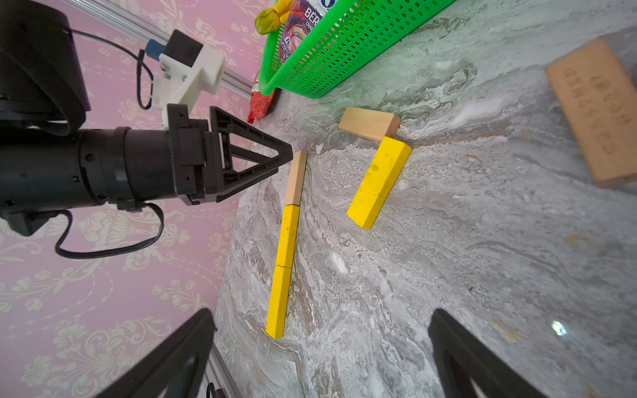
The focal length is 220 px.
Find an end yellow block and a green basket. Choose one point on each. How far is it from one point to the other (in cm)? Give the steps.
End yellow block: pixel (394, 151), depth: about 22.2 cm
Green basket: pixel (361, 27), depth: about 25.0 cm
Difference in the image plane: about 13.7 cm
Depth difference = 25.0 - 22.2 = 2.8 cm
Straight-line distance = sqrt(difference in the image plane^2 + depth difference^2) = sqrt(13.7^2 + 2.8^2) = 14.0 cm
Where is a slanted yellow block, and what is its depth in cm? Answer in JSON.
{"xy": [290, 210], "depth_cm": 36.3}
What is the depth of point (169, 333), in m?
0.588
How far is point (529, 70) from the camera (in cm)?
16.0
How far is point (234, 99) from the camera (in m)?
0.733
